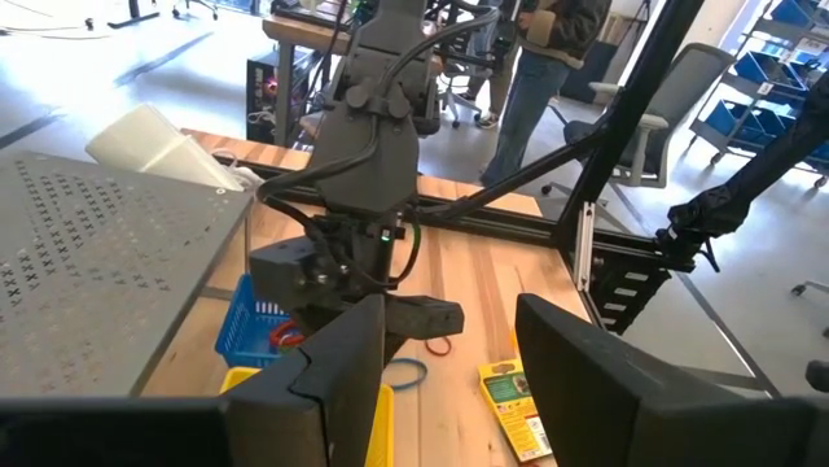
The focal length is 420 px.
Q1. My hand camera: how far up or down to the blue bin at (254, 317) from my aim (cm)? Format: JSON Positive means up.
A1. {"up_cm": -20.1}

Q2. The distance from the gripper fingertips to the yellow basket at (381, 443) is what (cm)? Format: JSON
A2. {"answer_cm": 31.4}

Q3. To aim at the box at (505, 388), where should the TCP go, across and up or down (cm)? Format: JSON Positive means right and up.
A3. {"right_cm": 9.3, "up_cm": -27.9}

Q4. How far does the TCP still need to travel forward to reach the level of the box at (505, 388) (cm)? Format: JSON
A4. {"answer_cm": 30.5}

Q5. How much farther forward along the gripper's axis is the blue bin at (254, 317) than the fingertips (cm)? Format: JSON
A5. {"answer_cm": 33.5}

